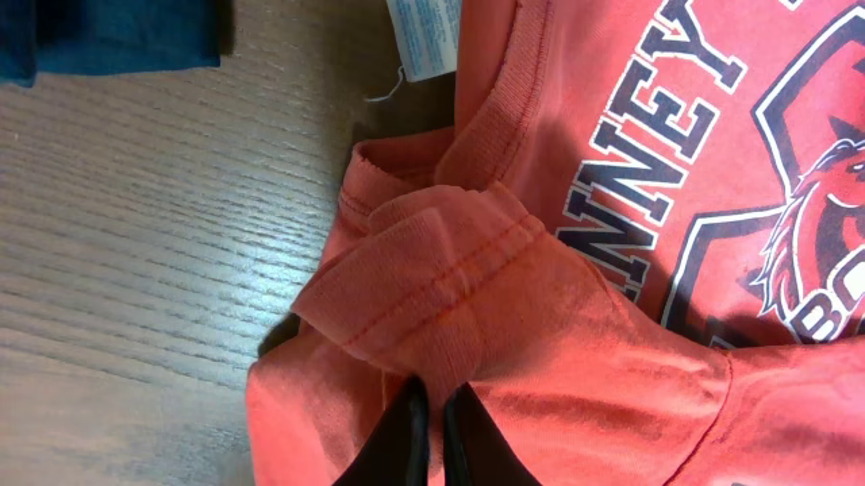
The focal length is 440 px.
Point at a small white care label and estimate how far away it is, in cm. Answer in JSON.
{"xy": [412, 24], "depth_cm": 14.4}
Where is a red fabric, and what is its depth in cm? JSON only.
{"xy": [698, 257], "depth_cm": 18.6}
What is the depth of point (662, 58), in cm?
15.9
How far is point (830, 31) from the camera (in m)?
0.166
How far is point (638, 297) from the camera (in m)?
0.187
